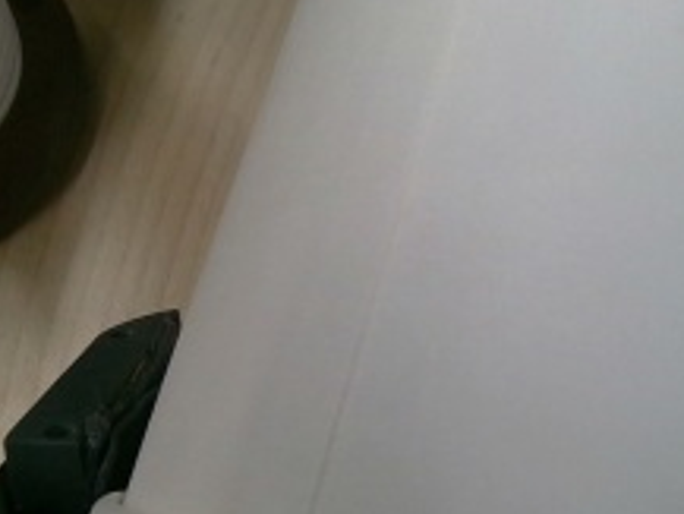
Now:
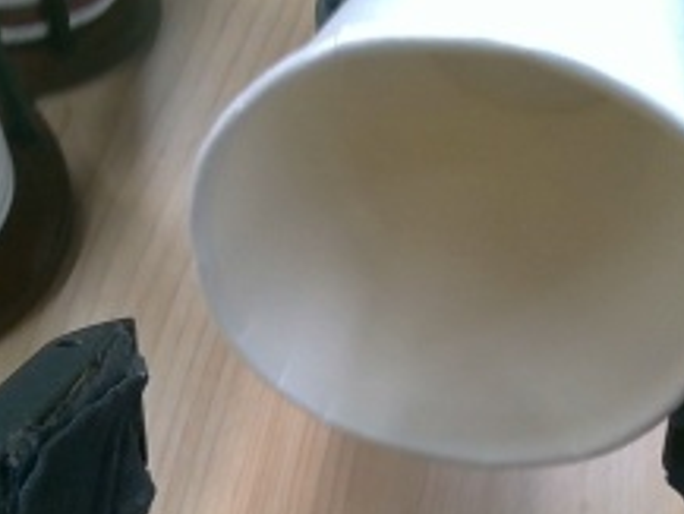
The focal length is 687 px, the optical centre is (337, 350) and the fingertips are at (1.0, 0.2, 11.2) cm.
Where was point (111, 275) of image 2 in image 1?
[132, 156]
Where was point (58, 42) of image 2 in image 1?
out of view
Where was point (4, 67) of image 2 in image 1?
out of view
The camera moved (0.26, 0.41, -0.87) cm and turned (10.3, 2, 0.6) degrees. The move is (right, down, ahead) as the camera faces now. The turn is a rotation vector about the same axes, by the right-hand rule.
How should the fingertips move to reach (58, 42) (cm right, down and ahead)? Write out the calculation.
In image 1: out of view, so can't triangulate
Depth ≈ 22.0 cm
Right of the camera = (x - centre x) * depth / focal length = (58 - 337) * 22.0 / 687 = -8.9 cm
Down from the camera = (y - centre y) * depth / focal length = (42 - 350) * 22.0 / 687 = -9.9 cm
From the fingertips = (right, down, depth) - fingertips = (-8.9, -9.9, 22.0) - (1.0, 0.2, 11.2) = (-9.9, -10.1, 10.8) cm
Between the fingers? no
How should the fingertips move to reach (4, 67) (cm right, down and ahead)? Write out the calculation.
In image 1: out of view, so can't triangulate
Depth ≈ 18.3 cm
Right of the camera = (x - centre x) * depth / focal length = (4 - 337) * 18.3 / 687 = -8.9 cm
Down from the camera = (y - centre y) * depth / focal length = (67 - 350) * 18.3 / 687 = -7.5 cm
From the fingertips = (right, down, depth) - fingertips = (-8.9, -7.5, 18.3) - (1.0, 0.2, 11.2) = (-9.9, -7.7, 7.1) cm
Between the fingers? no
